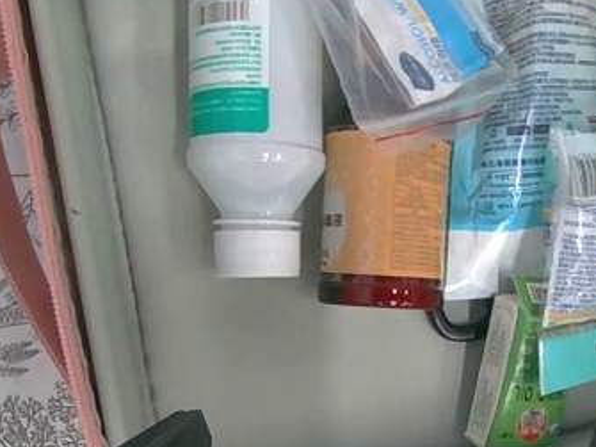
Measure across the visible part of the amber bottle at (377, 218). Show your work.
Physical size ~ 4.2 cm
Opposite edges: (326, 216), (447, 222)
Size in the image = sqrt((447 - 326)**2 + (222 - 216)**2) = 121 px
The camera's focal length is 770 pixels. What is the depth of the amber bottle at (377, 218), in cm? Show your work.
Distance = focal length * physical size / size in the image = 770 * 4.2 / 121 = 26.7 cm
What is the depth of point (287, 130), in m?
0.25
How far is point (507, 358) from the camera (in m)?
0.28
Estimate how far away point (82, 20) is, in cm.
27.2
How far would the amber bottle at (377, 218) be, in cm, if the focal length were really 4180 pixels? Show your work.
Distance = focal length * physical size / size in the image = 4180 * 4.2 / 121 = 145.1 cm
